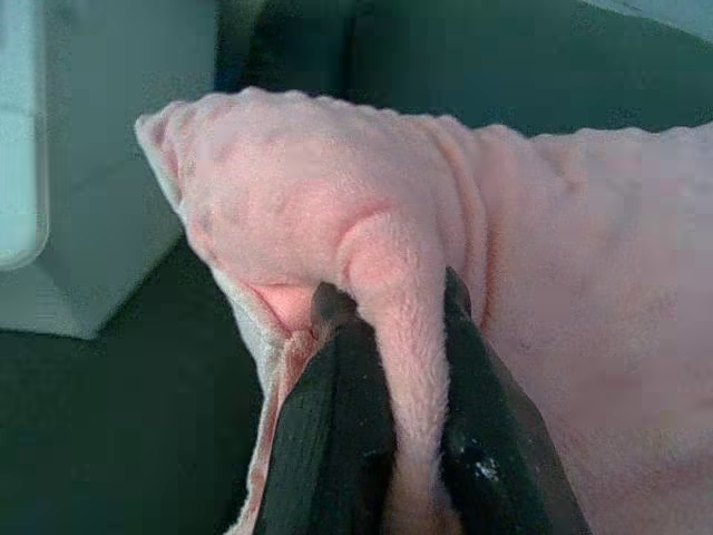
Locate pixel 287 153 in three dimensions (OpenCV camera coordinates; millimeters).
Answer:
(-16, -25, 99)

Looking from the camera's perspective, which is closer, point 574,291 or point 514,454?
point 514,454

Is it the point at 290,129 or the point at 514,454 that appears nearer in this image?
the point at 514,454

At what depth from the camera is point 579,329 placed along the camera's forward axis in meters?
0.110

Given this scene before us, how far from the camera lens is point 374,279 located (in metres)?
0.068

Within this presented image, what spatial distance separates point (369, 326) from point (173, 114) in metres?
0.115

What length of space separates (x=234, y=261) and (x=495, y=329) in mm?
66

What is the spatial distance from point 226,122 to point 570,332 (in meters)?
0.107

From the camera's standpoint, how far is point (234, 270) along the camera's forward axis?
0.378 feet

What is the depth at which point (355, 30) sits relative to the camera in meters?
0.555

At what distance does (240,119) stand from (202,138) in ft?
0.040

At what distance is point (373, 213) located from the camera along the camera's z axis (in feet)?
0.245

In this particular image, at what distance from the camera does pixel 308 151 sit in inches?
3.75

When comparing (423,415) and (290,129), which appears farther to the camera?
(290,129)

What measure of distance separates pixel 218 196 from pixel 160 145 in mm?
41

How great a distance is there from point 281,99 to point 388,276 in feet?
0.304

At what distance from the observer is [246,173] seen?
10.5 cm

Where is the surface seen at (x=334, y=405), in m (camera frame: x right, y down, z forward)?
(-0.003, 0.019, 0.061)

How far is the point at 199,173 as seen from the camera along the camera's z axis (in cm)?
12.0

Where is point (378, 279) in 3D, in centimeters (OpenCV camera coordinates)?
(0.3, 0.2, 6.8)

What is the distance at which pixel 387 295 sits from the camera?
67 mm
